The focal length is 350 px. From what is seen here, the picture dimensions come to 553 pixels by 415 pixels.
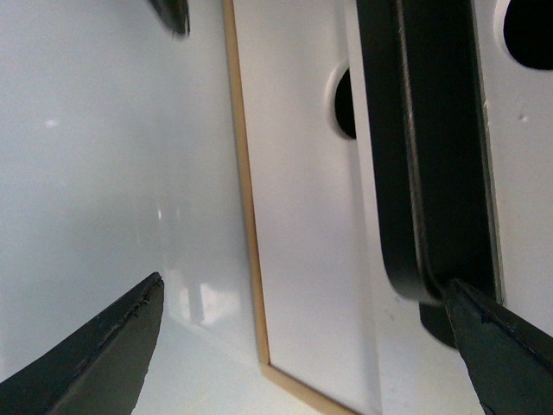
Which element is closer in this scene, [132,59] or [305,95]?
[305,95]

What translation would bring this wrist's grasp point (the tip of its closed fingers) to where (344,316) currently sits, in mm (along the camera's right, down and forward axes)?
(26, 30, 71)

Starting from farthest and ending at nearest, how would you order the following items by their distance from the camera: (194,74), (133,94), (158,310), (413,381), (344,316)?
(194,74) → (133,94) → (344,316) → (413,381) → (158,310)

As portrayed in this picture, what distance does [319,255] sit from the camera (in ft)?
0.600

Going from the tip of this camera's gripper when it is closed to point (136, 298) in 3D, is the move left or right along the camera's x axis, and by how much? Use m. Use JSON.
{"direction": "left", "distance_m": 0.043}

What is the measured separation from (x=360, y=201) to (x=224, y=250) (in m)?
0.120

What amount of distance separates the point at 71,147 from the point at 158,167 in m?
0.049

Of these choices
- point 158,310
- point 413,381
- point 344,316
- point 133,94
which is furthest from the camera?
point 133,94

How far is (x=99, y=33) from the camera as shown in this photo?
20.2cm

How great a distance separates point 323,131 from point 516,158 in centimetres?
8.7

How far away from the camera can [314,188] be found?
181 mm

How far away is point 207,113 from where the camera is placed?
9.45 inches

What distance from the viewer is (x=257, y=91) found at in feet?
0.716

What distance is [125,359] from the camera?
0.079 m

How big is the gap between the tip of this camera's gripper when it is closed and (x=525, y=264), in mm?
68

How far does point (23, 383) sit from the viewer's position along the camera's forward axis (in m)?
0.061

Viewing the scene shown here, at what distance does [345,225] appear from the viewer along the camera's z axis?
0.165 metres

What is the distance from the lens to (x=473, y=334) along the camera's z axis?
0.087 meters

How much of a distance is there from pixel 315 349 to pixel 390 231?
0.115 m

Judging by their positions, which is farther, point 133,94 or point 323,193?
point 133,94

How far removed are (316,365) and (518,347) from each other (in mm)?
138

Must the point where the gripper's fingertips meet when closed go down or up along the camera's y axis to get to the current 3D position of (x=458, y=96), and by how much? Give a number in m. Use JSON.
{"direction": "up", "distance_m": 0.057}

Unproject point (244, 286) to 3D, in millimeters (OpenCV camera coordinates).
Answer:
(-23, 55, 251)

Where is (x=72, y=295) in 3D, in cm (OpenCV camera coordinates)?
(-11.2, 4.6, 18.7)

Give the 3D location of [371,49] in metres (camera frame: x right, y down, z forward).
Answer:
(0.029, -0.049, 0.104)

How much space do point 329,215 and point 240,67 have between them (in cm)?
12.7

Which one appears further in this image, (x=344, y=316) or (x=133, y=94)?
(x=133, y=94)
